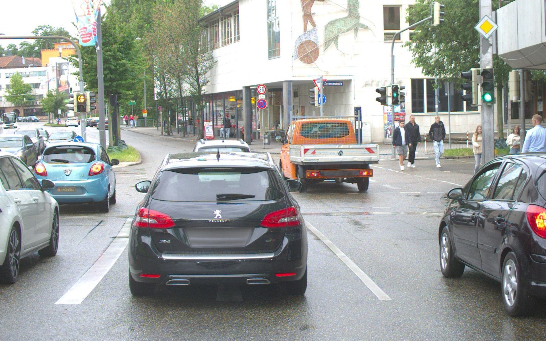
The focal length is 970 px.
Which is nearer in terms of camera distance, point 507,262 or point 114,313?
point 507,262

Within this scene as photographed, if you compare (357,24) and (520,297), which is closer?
(520,297)

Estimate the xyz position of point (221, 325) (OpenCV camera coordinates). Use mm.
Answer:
(-433, 1363, 8446)

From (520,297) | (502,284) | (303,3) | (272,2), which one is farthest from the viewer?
(272,2)

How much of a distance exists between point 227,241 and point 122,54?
3959 centimetres

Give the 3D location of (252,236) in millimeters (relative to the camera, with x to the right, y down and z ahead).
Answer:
(-167, 620, 8786)

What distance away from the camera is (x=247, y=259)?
29.1ft

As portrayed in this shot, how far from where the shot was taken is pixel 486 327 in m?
8.21

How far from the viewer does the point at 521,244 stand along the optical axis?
816 cm

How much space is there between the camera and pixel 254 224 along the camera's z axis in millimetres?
8912

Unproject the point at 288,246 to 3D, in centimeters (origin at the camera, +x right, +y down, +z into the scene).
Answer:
(16, 72, 886)

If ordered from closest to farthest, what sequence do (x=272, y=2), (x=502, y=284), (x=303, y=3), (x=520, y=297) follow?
(x=520, y=297)
(x=502, y=284)
(x=303, y=3)
(x=272, y=2)

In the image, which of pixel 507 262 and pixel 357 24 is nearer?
pixel 507 262

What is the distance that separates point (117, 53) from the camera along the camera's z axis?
47367 mm

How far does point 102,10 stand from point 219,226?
3715 centimetres

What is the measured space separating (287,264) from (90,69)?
40.8 metres

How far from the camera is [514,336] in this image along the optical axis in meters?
8.09

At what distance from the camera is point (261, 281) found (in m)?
8.83

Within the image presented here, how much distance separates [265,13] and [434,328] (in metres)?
53.2

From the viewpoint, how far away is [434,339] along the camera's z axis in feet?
25.5

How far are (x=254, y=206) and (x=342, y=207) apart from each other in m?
12.1

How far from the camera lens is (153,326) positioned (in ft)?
27.4

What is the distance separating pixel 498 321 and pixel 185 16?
71601 mm
